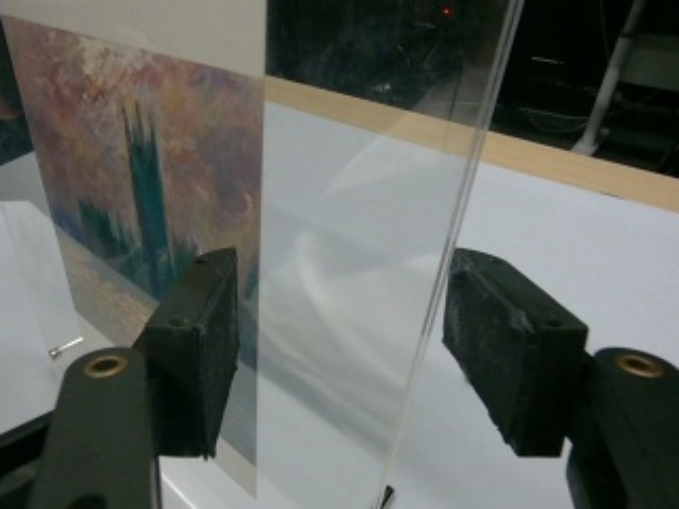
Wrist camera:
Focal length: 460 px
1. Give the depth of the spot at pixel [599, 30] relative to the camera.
1.801 metres.
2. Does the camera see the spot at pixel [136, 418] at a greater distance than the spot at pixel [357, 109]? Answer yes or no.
No.
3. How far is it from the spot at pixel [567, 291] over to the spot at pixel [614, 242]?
0.070 metres.
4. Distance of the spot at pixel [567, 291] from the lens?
0.336 metres.
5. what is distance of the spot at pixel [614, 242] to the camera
0.370 metres.
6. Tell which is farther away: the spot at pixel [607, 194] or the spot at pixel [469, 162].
The spot at pixel [607, 194].
